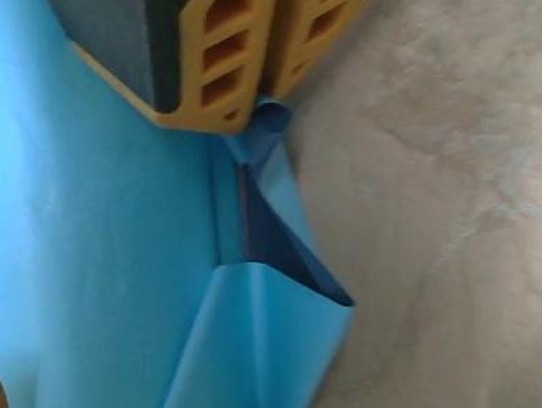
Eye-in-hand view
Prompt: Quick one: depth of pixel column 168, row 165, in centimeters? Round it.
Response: 13 cm

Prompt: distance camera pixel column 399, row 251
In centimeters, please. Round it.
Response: 15 cm

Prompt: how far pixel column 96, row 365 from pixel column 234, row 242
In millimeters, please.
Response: 51 mm

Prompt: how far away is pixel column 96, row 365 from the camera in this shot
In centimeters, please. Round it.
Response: 11 cm

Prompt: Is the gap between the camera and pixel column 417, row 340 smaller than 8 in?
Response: yes

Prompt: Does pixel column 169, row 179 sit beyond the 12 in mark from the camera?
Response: no

